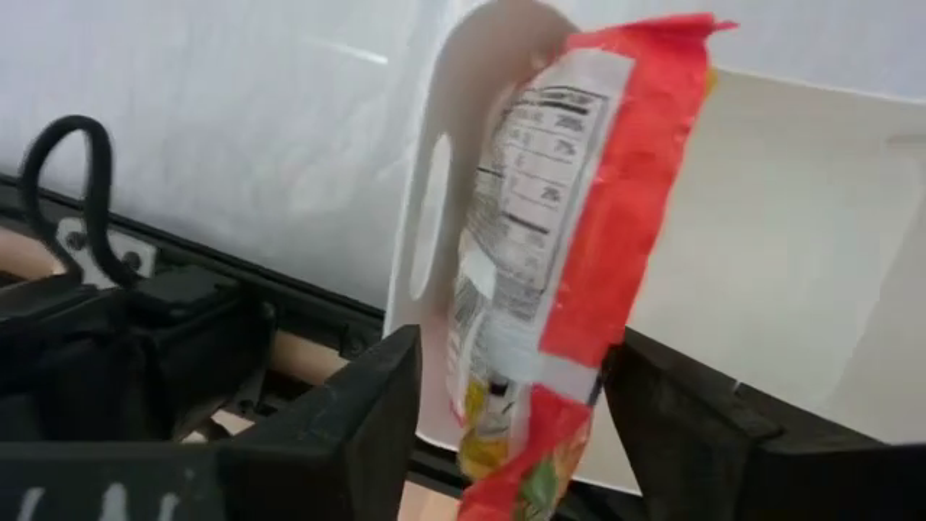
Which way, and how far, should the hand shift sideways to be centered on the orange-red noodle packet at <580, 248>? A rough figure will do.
Right 1 cm.

